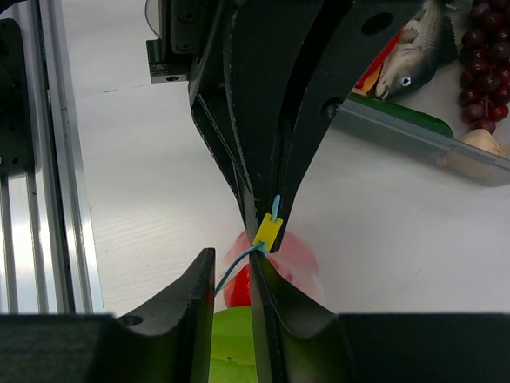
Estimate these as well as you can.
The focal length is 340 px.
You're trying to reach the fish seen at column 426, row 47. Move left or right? right
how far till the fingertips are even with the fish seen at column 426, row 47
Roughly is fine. 28 cm
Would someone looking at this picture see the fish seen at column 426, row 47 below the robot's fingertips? no
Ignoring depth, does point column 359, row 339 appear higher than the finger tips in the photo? no
